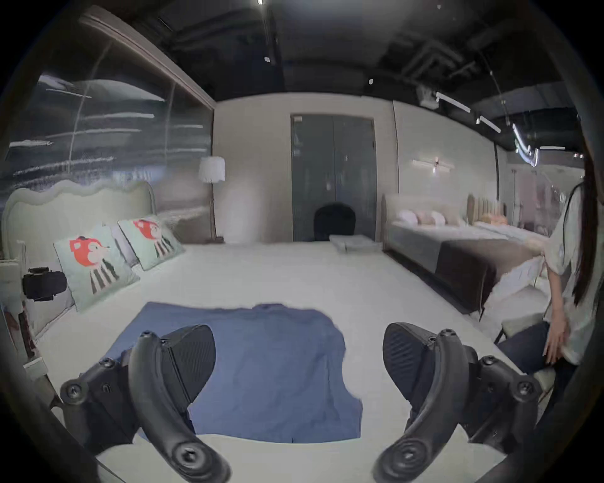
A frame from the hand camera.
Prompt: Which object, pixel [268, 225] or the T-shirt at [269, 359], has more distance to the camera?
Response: Pixel [268, 225]

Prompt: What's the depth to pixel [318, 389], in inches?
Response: 10.5 inches

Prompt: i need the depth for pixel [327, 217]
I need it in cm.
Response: 205.3 centimeters

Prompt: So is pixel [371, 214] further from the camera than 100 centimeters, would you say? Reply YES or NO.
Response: YES

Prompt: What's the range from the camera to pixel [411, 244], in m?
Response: 2.042 meters

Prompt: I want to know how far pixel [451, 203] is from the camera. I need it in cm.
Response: 274.3 centimeters

